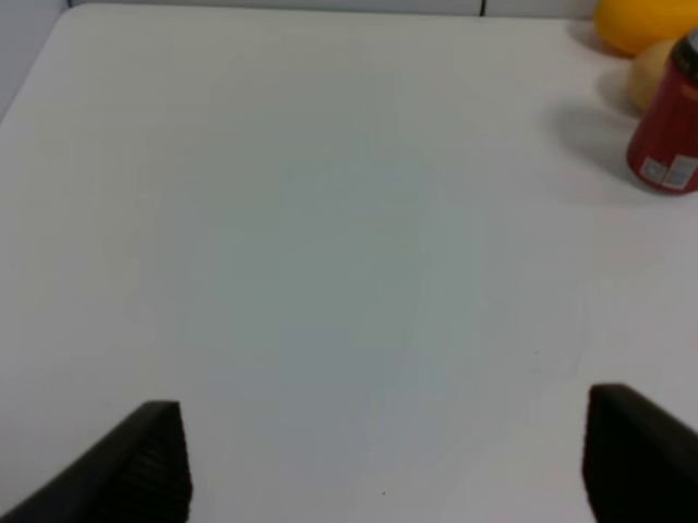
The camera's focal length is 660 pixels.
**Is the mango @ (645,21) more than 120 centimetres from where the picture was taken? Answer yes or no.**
No.

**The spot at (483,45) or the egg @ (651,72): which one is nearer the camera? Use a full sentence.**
When the spot at (483,45) and the egg @ (651,72) are compared by distance to the camera, the closer is the egg @ (651,72).

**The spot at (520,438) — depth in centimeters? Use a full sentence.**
In this image, the depth of the spot at (520,438) is roughly 36.5 centimetres.

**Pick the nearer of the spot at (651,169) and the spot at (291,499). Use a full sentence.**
Comparing the spot at (651,169) and the spot at (291,499), the smaller distance from the camera belongs to the spot at (291,499).

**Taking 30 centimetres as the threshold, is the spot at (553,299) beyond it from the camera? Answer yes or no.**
Yes.

